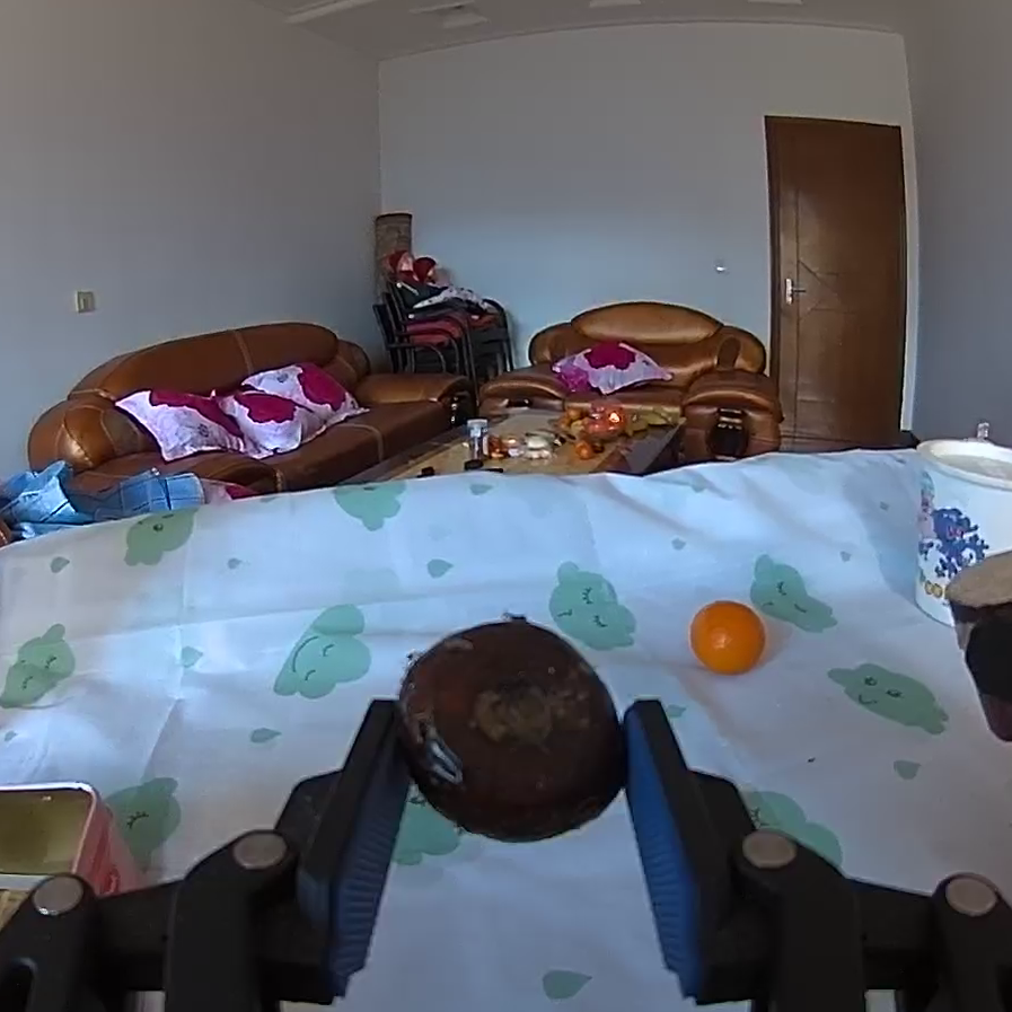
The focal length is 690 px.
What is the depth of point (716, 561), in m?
0.40
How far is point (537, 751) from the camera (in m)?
0.10
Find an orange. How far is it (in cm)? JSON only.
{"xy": [726, 631], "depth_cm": 31.5}
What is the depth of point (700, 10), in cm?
318.0
